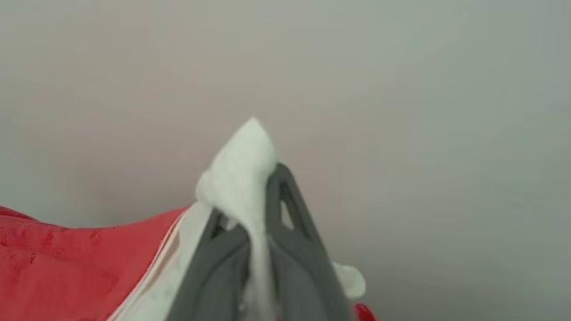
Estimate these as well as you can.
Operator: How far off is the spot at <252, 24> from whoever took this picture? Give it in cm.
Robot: I'd say 26.1 cm.
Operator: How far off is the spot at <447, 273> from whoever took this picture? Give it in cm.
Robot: I'd say 37.3 cm.
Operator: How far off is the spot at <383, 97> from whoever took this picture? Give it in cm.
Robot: I'd say 28.0 cm.
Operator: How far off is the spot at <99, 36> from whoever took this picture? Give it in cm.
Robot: I'd say 28.0 cm.
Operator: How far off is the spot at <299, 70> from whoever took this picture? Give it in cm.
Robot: I'd say 27.7 cm.
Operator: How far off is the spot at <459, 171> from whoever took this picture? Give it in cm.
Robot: I'd say 30.7 cm.
